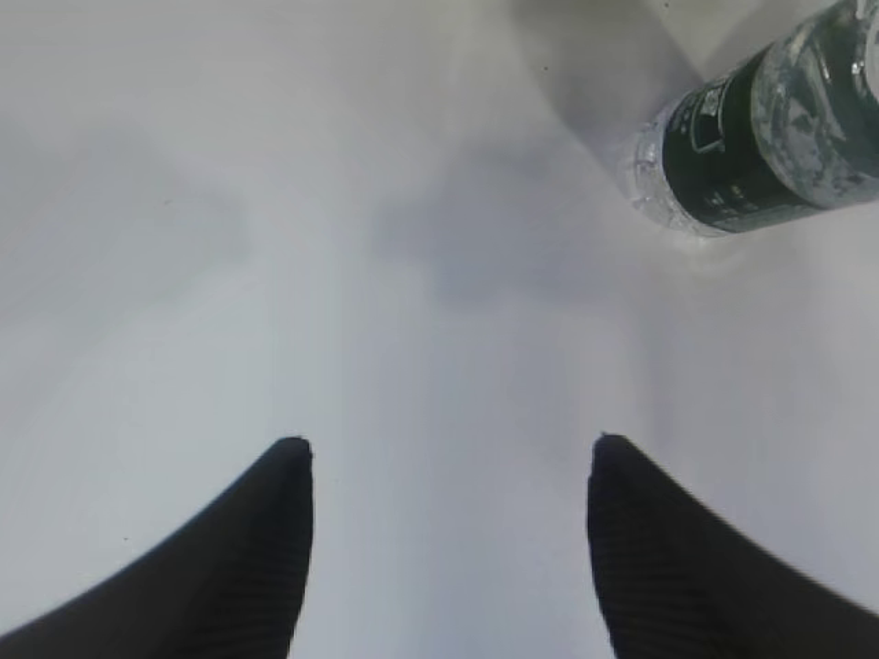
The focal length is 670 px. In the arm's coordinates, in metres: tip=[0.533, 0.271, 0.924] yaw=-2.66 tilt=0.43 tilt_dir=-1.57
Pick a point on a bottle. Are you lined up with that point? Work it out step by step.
Bottle: at (773, 144)
Where the gripper would land: (373, 395)
Error right in the picture ≈ 0.103 m
Error up in the picture ≈ 0.078 m
Picture right, in the arm's axes = (cos(yaw), sin(yaw)) = (cos(-2.66), sin(-2.66)) = (-0.886, -0.463)
Picture up, in the arm's axes = (-sin(yaw), cos(yaw)) = (0.463, -0.886)
Move = error right × picture right + error up × picture up = 0.103 × (-0.886, -0.463) + 0.078 × (0.463, -0.886) = (-0.055, -0.117) m
New position = tip + move = (0.533, 0.271) + (-0.055, -0.117) = (0.478, 0.154) m
Length of the move = √((-0.055)² + (-0.117)²) = 0.129 m
Lined up (within 0.02 m)? 0.129 ≥ 0.02, so no
